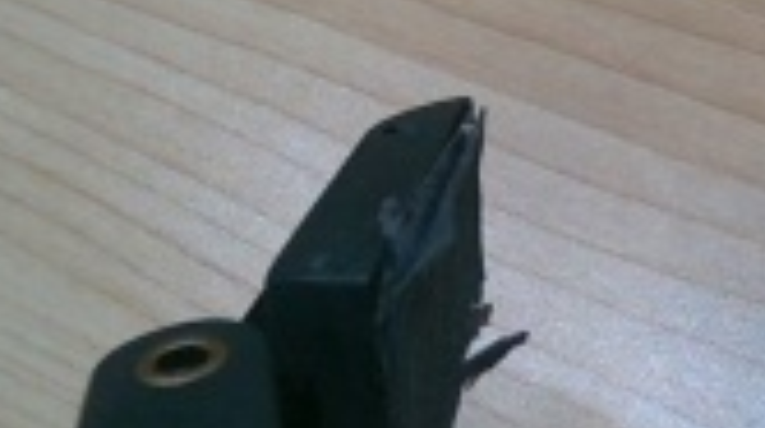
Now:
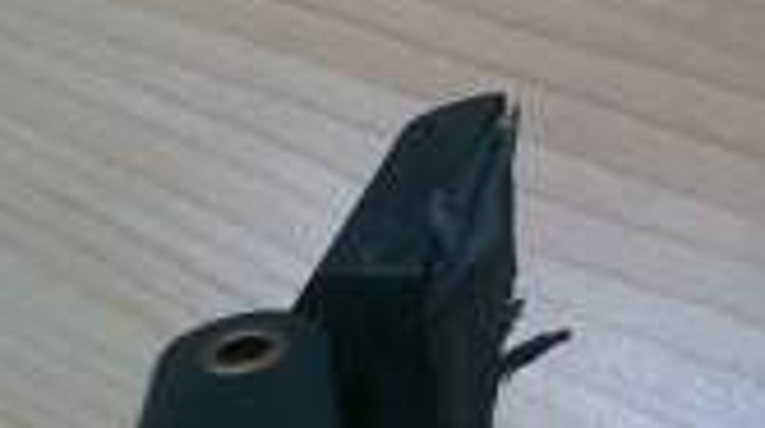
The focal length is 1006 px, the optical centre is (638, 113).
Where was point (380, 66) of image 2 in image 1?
[395, 29]
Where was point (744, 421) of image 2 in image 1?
out of view
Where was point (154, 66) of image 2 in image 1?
[141, 23]
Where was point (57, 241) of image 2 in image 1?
[35, 218]
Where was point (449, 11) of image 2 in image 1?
out of view
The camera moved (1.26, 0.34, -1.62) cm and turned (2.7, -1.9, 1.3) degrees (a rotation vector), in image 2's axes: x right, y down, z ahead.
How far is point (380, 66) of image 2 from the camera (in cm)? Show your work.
In image 1: (395, 29)
Lens distortion: small
With the camera's turn undone = (395, 29) rotated by (-2.7, 1.9, -1.3) degrees = (429, 82)
Shift in x = 429 - 380 = 49 px
Pixels from centre = 429 - 638 = -209 px
Depth = (focal length × move right - pixels from centre × move ahead) / shift = (1006 × 1.26 - (-209) × (-1.62)) / 49 = (1267.56 - 338.58) / 49 = 928.98 / 49 = 19.0 cm
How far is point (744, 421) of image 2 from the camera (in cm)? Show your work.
In image 1: out of view, so can't triangulate
Depth by eye ≈ 13.8 cm
